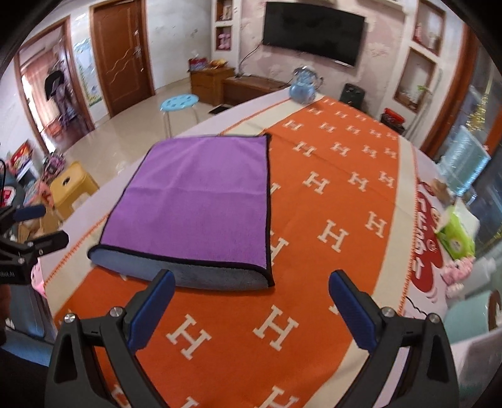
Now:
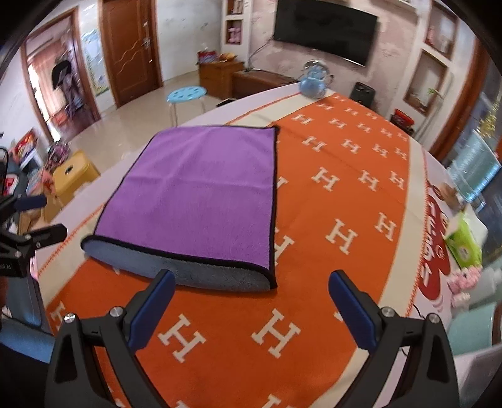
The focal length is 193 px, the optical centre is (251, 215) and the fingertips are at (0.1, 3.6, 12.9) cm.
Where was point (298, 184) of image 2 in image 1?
[290, 189]
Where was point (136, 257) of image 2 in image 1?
[142, 264]
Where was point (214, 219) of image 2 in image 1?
[214, 225]
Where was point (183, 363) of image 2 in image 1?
[191, 360]
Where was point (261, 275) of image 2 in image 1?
[259, 275]
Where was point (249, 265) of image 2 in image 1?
[248, 266]
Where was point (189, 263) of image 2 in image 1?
[192, 266]
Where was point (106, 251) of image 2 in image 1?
[112, 259]
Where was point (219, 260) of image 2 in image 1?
[220, 262]
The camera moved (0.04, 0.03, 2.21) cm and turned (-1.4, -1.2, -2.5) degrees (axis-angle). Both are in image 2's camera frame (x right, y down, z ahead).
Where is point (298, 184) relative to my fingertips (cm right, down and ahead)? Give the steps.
In image 1: (290, 189)
Lens distortion: small
With the camera's turn undone = (290, 189) rotated by (1.4, 1.2, 2.5) degrees = (296, 186)
Disparity in x = 296 - 298 = -2 px, too small to triangulate
Estimated depth ~ 33.1 cm
Right of the camera ~ 8.2 cm
Down from the camera ~ -5.5 cm
Offset = (right, down, depth) - fingertips = (8.2, -5.5, 33.1) - (0.1, 3.6, 12.9) = (8.1, -9.1, 20.2) cm
Would the fingertips close on that exact spot? no
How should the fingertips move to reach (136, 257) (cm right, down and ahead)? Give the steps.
In image 1: (142, 264)
Lens distortion: too large to triangulate
Estimated depth ~ 21.8 cm
Right of the camera ~ -15.3 cm
Down from the camera ~ 5.6 cm
Offset = (right, down, depth) - fingertips = (-15.3, 5.6, 21.8) - (0.1, 3.6, 12.9) = (-15.4, 2.0, 8.9) cm
Would the fingertips close on that exact spot? no
